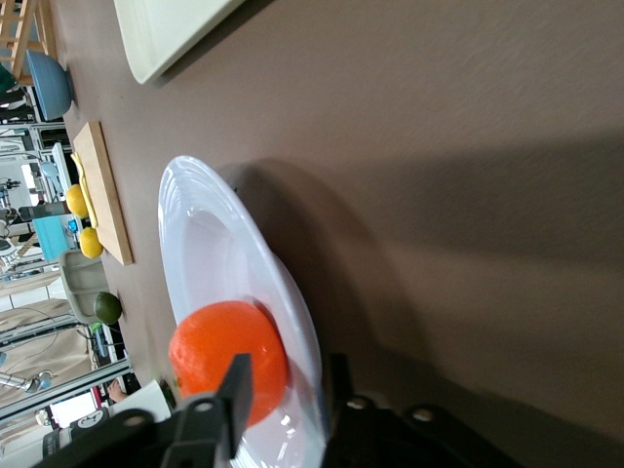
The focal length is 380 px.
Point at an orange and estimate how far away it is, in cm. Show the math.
Position in the image: (226, 329)
Edges: (174, 330), (287, 382)
Span in pixels = √((287 − 174)² + (382 − 330)²) = 124 px
Actual span ≈ 6.4 cm
Depth = focal length × actual span ÷ span in pixels = 380 × 6.4 ÷ 124 = 19.6 cm
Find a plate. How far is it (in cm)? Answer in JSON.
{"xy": [217, 257], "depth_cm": 24.5}
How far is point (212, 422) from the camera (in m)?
0.108
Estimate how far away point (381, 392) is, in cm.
16.7
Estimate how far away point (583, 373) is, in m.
0.097
